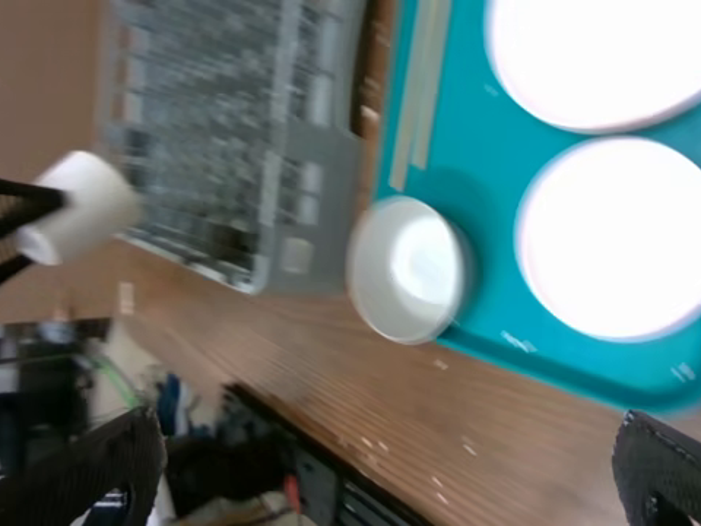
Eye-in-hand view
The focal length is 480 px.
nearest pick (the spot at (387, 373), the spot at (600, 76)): The spot at (600, 76)
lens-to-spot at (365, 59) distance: 0.492m
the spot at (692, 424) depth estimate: 0.284m
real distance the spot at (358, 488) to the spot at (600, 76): 0.424m
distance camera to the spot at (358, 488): 0.474m
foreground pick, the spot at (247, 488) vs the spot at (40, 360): The spot at (247, 488)
